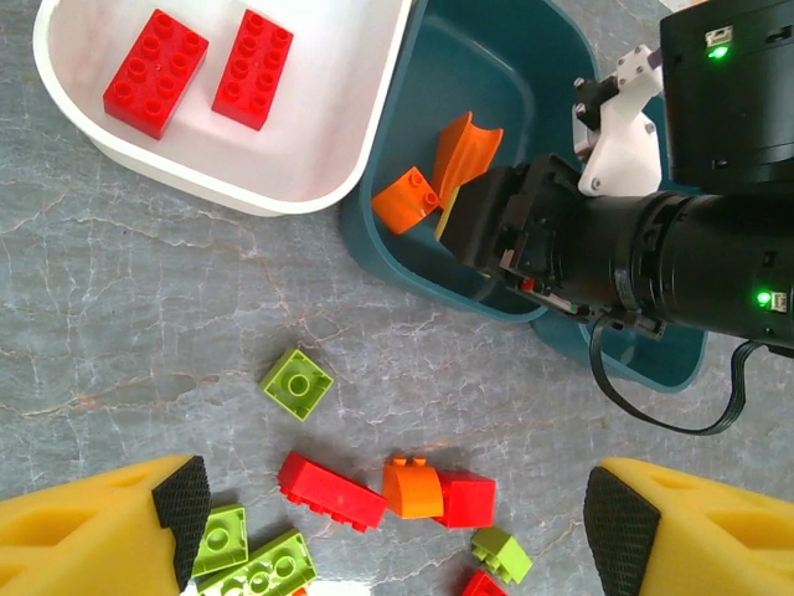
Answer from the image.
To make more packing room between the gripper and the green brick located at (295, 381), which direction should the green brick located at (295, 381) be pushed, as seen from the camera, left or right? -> Left
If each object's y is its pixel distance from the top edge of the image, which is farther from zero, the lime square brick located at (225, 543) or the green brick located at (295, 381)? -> The lime square brick
